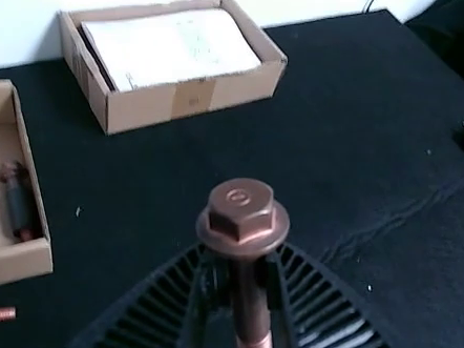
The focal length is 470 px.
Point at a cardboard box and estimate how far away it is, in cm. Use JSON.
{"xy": [120, 110], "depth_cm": 40.2}
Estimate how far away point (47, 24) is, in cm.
43.5
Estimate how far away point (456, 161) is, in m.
0.529
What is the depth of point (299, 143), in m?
0.478
